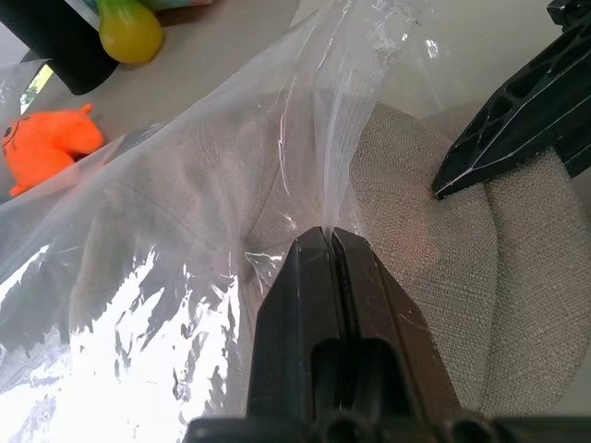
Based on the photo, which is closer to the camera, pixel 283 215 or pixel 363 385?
pixel 363 385

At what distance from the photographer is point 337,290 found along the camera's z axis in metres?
0.069

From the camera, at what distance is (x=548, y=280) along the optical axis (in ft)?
0.363

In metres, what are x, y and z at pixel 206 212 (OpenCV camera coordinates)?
(-0.034, -0.004, 0.140)

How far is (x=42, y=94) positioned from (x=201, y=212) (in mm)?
370

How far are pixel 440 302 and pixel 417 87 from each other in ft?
0.410

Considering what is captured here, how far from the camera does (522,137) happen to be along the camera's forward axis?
0.119m

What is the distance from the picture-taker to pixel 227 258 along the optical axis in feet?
0.424

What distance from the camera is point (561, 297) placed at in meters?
0.107

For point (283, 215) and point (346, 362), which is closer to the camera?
point (346, 362)

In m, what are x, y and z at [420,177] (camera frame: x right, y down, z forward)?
(0.048, -0.017, 0.138)

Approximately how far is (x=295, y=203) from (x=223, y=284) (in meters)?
0.039

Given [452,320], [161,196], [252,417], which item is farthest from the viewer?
[161,196]

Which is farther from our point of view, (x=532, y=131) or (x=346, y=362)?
(x=532, y=131)

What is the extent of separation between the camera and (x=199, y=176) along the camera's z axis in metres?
0.148

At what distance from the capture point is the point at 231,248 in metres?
0.130

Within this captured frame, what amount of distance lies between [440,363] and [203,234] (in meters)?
0.099

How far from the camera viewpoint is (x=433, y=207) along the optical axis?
0.429 feet

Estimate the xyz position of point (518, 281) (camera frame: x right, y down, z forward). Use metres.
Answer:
(0.072, 0.019, 0.114)

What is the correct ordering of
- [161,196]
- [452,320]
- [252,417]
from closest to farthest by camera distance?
[252,417] < [452,320] < [161,196]

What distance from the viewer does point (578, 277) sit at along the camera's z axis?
10.8 cm

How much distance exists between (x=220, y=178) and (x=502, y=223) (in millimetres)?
105

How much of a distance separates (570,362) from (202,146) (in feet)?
0.487
